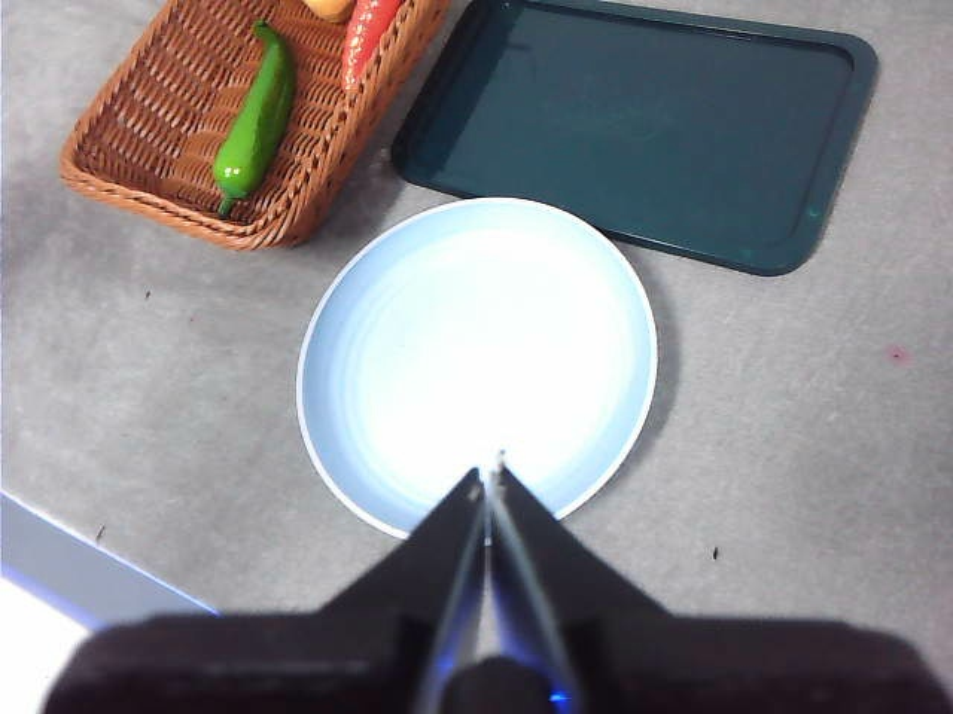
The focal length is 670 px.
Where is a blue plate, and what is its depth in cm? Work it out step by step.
Pixel: (477, 359)
Edges: (297, 384), (656, 342)
Apparent size = sqrt((656 - 297)**2 + (384 - 342)**2) = 361 px
True size ~ 19.6 cm
Distance from the camera = focal length * true size / apparent size = 670 * 19.6 / 361 = 36.4 cm
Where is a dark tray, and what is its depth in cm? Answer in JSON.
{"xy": [641, 125], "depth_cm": 41.1}
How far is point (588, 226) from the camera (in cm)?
36.6
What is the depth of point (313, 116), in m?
0.46
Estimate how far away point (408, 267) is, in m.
0.41
